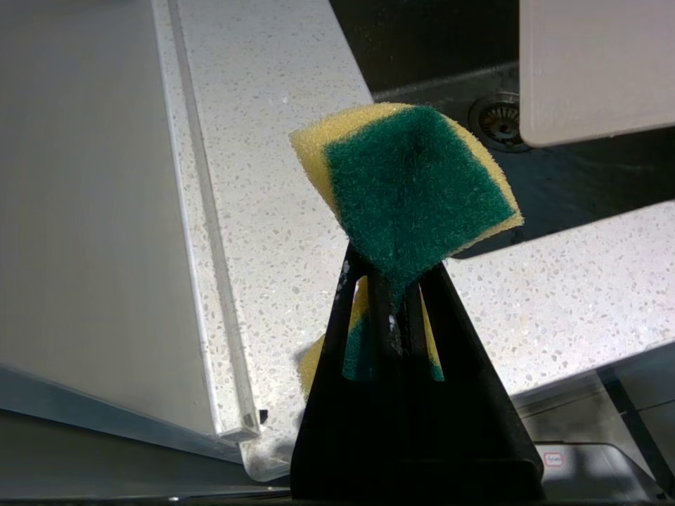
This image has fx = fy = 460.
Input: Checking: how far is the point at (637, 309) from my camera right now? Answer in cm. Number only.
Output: 27.0
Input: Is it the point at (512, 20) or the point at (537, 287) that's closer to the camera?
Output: point at (537, 287)
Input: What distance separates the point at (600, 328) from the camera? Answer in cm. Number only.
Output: 26.6
